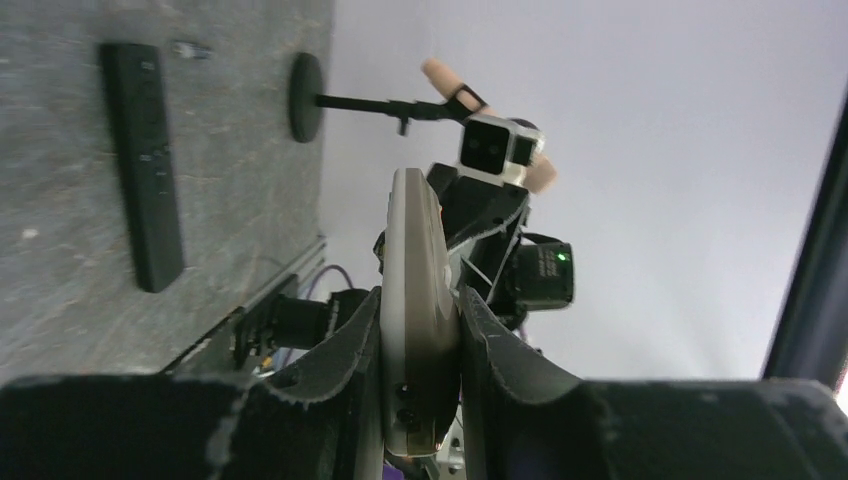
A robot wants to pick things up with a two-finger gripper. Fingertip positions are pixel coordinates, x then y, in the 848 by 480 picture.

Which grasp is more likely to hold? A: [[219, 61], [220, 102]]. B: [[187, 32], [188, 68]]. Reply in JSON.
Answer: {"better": "B", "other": "misses"}

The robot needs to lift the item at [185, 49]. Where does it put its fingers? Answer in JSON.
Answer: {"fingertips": [[188, 26], [189, 74]]}

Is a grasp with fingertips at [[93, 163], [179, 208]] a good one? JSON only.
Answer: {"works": true}

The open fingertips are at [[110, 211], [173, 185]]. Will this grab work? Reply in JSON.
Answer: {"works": true}

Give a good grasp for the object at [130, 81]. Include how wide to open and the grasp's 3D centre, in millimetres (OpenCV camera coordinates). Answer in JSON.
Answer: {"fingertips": [[91, 168], [175, 146]], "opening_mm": 77, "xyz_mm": [-176, -51, 258]}

